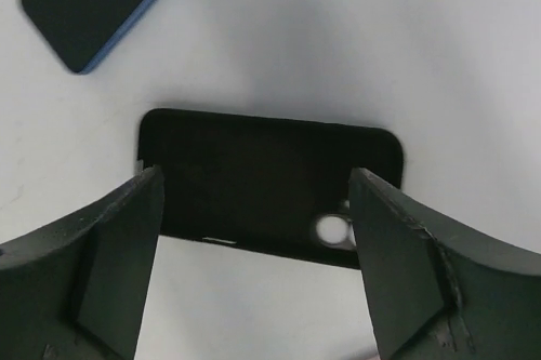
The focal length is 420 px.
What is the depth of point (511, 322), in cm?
5.6
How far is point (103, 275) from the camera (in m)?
0.09
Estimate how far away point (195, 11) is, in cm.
24.3
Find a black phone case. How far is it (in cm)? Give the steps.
Pixel: (265, 182)
Edge pixels: (261, 251), (274, 119)
Span in pixels = √((274 - 261)² + (251 - 119)²) = 133 px
Actual span ≈ 7.7 cm
Depth = focal length · actual span / span in pixels = 420 · 7.7 / 133 = 24.3 cm
